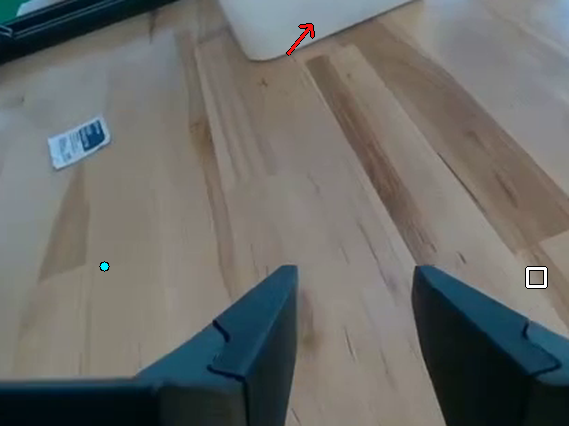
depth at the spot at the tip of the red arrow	36.8 centimeters
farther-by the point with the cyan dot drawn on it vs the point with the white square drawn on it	8.2 centimeters
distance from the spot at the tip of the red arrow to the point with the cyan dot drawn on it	24.7 centimeters
